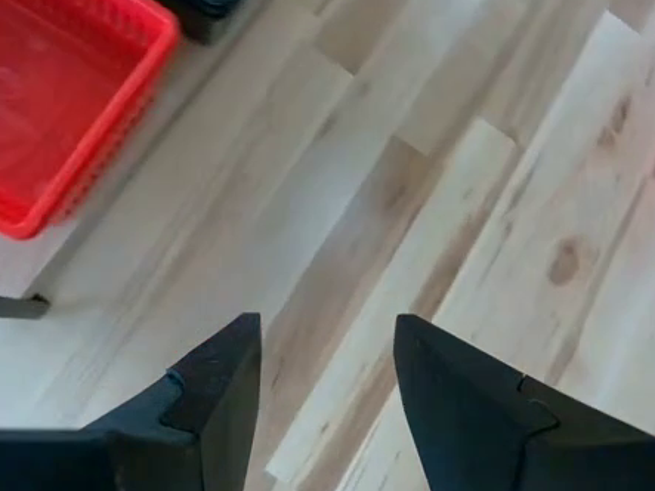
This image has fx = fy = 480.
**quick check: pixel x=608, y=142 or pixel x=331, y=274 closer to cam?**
pixel x=331, y=274

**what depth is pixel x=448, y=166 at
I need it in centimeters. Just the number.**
34.4

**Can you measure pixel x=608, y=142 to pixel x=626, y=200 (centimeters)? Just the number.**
4.6

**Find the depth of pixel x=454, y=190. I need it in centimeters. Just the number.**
34.2

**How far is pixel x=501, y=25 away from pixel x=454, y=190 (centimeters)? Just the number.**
13.8

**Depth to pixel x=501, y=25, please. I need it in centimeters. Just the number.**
37.4

